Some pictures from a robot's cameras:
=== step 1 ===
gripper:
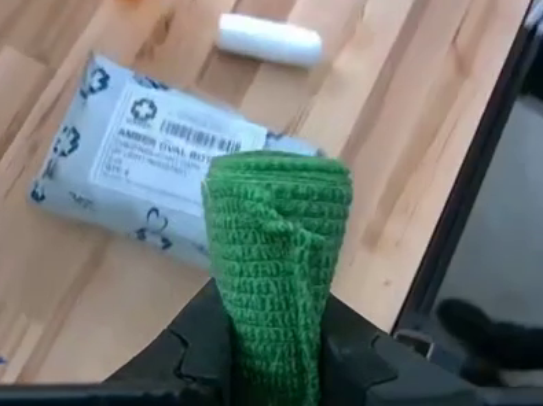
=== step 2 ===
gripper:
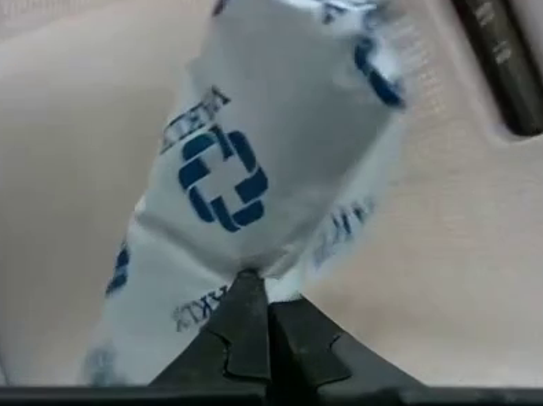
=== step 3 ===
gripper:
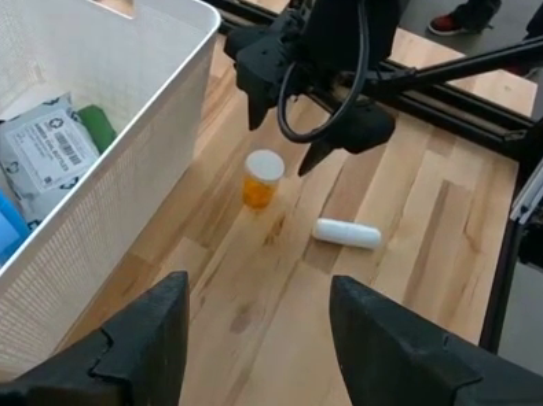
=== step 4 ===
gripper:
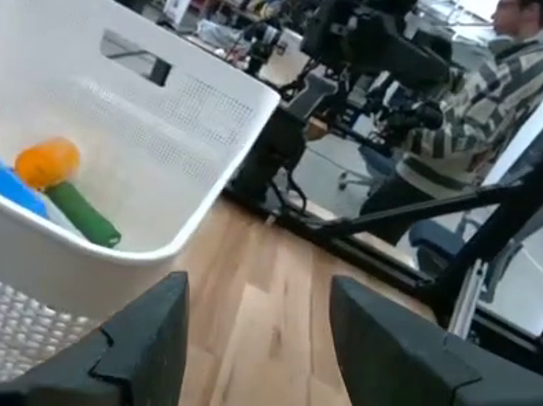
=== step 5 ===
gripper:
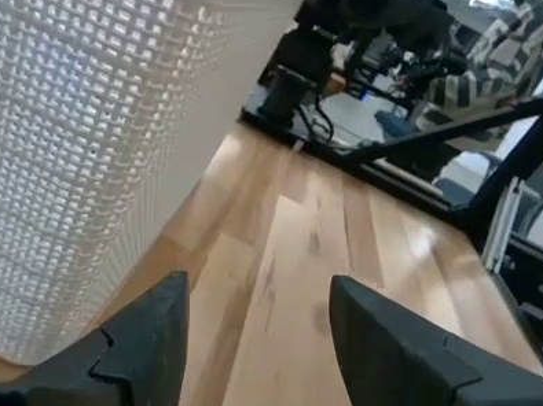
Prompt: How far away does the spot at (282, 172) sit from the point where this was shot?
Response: 24.5 inches

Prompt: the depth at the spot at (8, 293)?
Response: 7.2 inches

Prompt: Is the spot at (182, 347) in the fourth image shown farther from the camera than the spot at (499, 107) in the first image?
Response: No

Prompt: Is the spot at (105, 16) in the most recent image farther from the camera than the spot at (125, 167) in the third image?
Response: No

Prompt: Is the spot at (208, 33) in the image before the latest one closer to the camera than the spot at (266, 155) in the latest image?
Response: No

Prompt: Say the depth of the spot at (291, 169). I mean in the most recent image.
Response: 25.4 inches

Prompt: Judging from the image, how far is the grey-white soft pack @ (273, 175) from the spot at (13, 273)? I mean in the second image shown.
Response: 8.1 inches

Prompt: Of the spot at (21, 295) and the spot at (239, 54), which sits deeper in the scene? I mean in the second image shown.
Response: The spot at (21, 295)

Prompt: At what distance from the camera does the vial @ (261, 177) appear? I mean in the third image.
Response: 20.2 inches

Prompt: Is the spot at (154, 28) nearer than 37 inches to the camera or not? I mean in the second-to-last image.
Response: Yes

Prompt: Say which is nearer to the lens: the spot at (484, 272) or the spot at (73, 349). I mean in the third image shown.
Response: The spot at (73, 349)

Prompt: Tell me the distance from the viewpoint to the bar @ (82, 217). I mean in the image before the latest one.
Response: 17.2 inches

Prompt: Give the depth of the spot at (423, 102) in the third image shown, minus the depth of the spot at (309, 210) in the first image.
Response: 24.6 inches

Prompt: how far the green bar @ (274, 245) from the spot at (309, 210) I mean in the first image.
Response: 0.4 inches

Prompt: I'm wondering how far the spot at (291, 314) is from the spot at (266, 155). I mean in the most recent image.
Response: 12.9 inches

